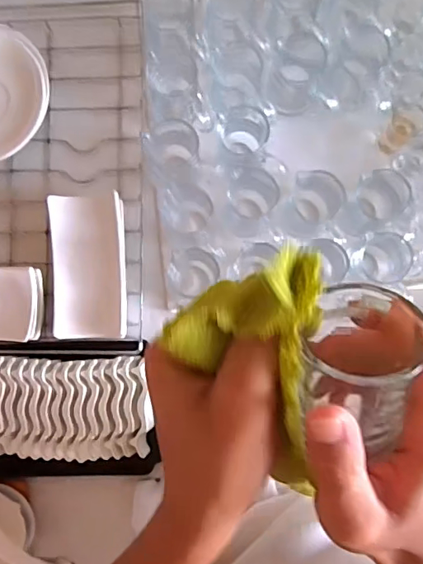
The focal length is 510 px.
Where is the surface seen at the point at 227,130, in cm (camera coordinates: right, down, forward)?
(1.4, -15.6, 55.4)

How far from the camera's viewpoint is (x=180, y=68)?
1.852ft

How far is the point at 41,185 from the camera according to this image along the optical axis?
22.94 inches

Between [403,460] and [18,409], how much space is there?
424mm

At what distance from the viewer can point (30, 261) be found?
574mm

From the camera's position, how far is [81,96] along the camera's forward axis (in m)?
0.597

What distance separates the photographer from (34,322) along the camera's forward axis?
51.3 cm

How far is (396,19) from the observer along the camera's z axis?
56.6cm

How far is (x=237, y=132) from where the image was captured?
1.806 ft

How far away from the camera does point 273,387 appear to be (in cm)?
19.9

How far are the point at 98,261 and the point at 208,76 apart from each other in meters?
0.221

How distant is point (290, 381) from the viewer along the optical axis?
19.6 cm

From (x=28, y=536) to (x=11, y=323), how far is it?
0.772ft

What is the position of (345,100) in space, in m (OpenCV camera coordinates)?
(0.141, -0.193, 0.582)

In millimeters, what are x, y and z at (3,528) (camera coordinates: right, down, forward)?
(-223, 264, 506)

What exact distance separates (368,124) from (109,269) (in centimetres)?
32.6
